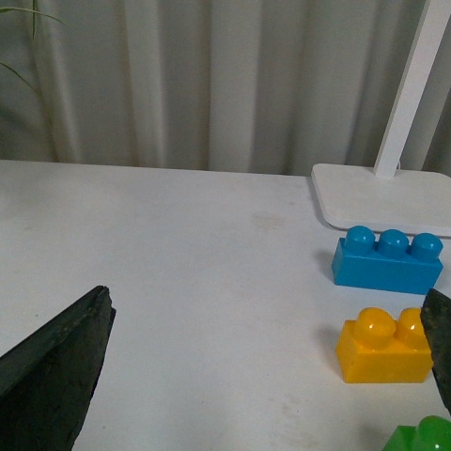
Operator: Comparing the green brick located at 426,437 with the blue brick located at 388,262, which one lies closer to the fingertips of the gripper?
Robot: The green brick.
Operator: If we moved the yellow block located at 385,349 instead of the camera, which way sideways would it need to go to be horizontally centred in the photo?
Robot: Left.
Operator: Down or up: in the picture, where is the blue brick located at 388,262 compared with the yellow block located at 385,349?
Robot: Up.
